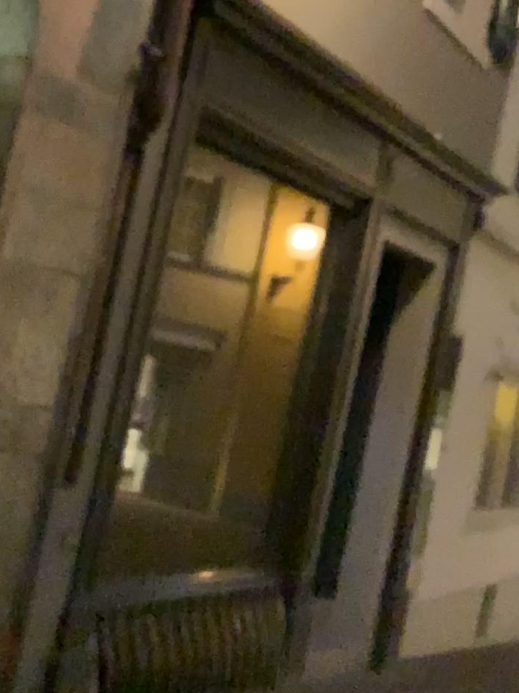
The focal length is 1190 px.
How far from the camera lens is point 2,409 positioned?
4.52 metres

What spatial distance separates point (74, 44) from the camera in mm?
4515

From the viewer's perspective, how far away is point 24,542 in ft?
15.6

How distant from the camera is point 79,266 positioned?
187 inches

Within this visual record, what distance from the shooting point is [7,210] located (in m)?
4.35
